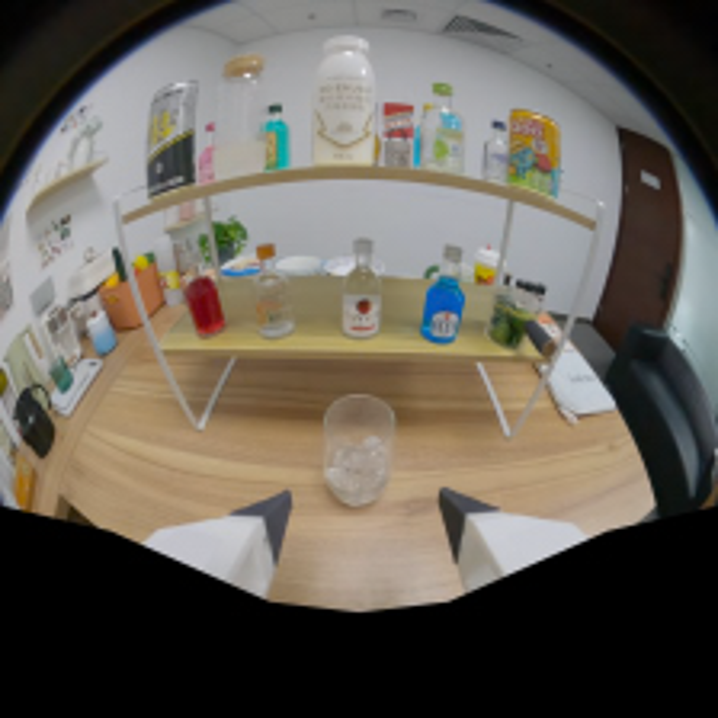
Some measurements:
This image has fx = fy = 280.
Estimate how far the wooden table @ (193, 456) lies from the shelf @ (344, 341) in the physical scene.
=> about 0.278 metres
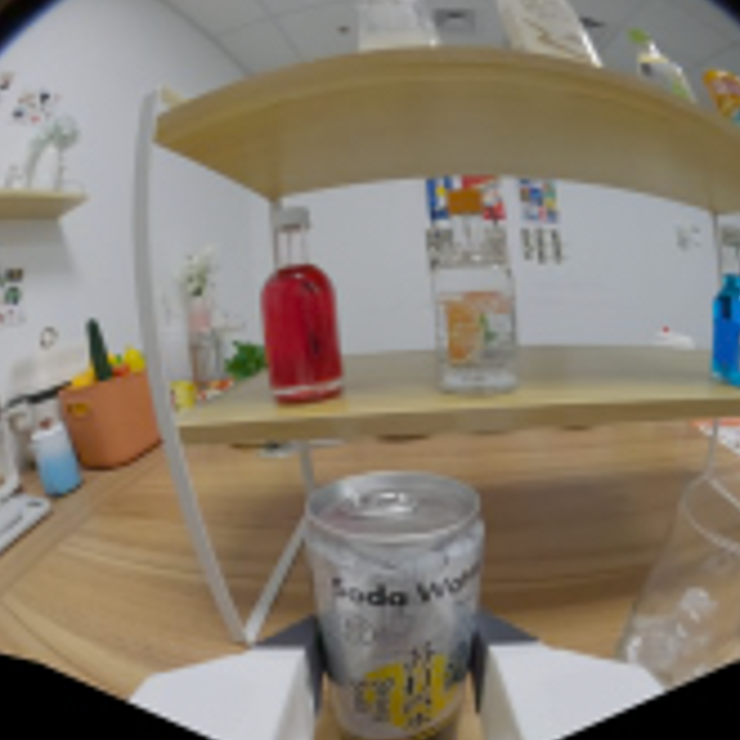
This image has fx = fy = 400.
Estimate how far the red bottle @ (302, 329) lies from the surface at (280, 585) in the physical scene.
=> about 0.208 metres
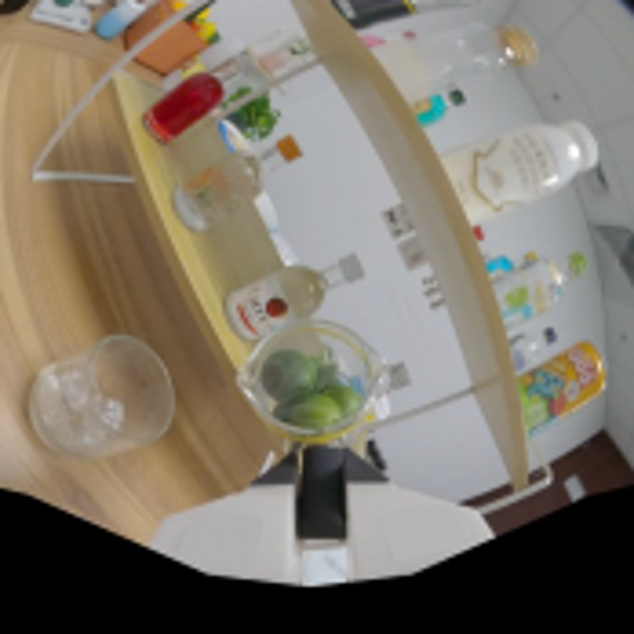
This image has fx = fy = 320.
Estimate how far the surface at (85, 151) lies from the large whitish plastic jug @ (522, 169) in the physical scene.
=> about 0.483 metres
